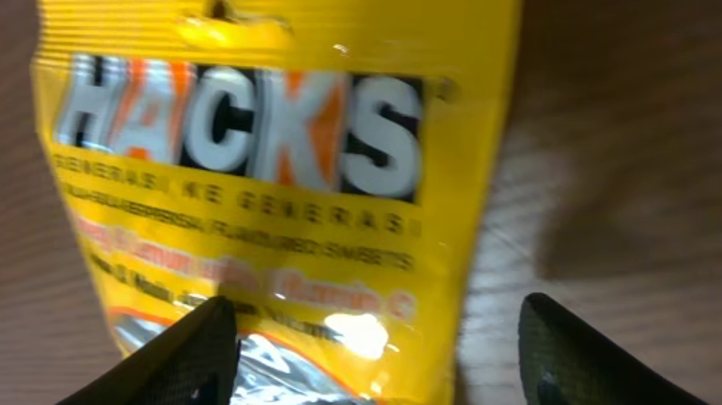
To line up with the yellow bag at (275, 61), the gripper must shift left.
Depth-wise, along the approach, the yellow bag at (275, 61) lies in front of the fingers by 1.4 cm.
